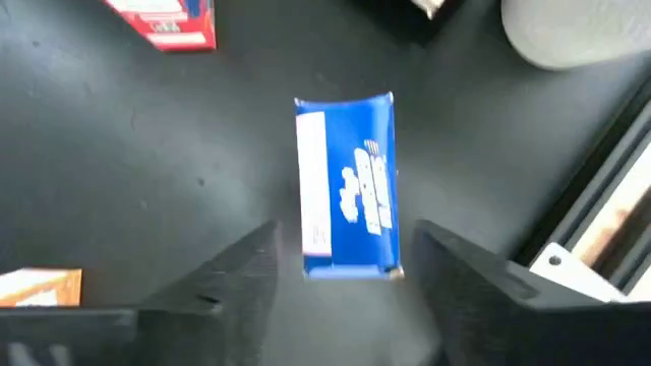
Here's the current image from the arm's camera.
[request] How long would a straight line from the spot at pixel [205, 287] to the spot at pixel [646, 217] be? Report lengths in m. Roughly is fine.
[reply] approximately 0.32 m
[request] Where along the depth axis is the spot at pixel [167, 298], counting from the camera? Report lengths in m. Roughly is fine.
[reply] approximately 0.06 m
[request] From the camera, how far is the spot at pixel [646, 217]? Report lengths in m. Roughly is fine.
[reply] approximately 0.24 m
